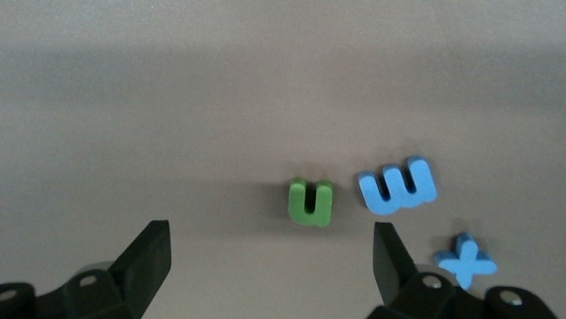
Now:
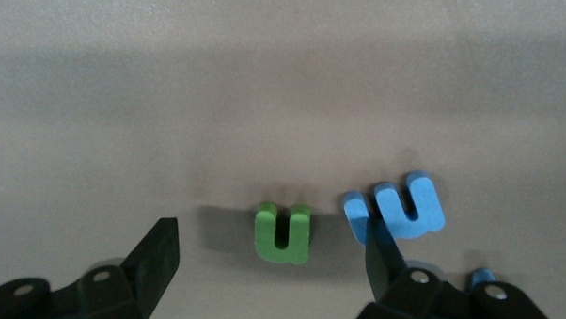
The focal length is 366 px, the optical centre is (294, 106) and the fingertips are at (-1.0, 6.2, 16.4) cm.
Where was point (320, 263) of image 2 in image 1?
[338, 227]
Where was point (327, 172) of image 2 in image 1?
[346, 155]
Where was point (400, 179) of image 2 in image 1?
[403, 161]
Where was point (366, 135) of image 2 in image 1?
[377, 126]
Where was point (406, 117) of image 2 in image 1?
[409, 113]
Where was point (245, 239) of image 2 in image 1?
[279, 207]
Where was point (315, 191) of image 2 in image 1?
[336, 169]
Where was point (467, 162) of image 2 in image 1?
[456, 149]
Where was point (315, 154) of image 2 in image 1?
[337, 141]
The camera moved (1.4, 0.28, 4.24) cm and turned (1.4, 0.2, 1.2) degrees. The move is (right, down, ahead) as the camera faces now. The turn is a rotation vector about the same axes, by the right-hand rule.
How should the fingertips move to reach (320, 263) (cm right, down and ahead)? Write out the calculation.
Same point in image 1: (338, 227)
Lens distortion: small
Without the rotation = (338, 227) rotated by (-1.4, -0.2, -1.2) degrees = (340, 236)
Parallax in y = 236 − 263 = -27 px
Pixels from centre = 236 − 106 = 130 px
Depth = (focal length × move down − pixels from centre × move ahead) ÷ parallax = (366 × 0.28 − 130 × 4.24) ÷ (-27) = (102.48 − 551.2) ÷ (-27) = -448.72 ÷ (-27) = 16.6 cm
Right of the camera = (x − centre x) × depth ÷ focal length = (320 − 294) × 16.6 ÷ 366 = 1.2 cm
Down from the camera = (y − centre y) × depth ÷ focal length = (263 − 106) × 16.6 ÷ 366 = 7.1 cm
Offset = (right, down, depth) − fingertips = (1.2, 7.1, 16.6) − (-1.0, 6.2, 16.4) = (2.2, 0.9, 0.2) cm
Between the fingers? maybe
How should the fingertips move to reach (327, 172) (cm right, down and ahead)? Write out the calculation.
Same point in image 1: (346, 155)
Lens distortion: small
Without the rotation = (346, 155) rotated by (-1.4, -0.2, -1.2) degrees = (346, 163)
Parallax in x = 346 − 327 = 19 px
Pixels from centre = 346 − 294 = 52 px
Depth = (focal length × move right − pixels from centre × move ahead) ÷ parallax = (366 × 1.4 − 52 × 4.24) ÷ 19 = (512.4 − 220.48) ÷ 19 = 291.92 ÷ 19 = 15.4 cm
Right of the camera = (x − centre x) × depth ÷ focal length = (327 − 294) × 15.4 ÷ 366 = 1.4 cm
Down from the camera = (y − centre y) × depth ÷ focal length = (172 − 106) × 15.4 ÷ 366 = 2.8 cm
Offset = (right, down, depth) − fingertips = (1.4, 2.8, 15.4) − (-1.0, 6.2, 16.4) = (2.4, -3.4, -1.0) cm
Between the fingers? no
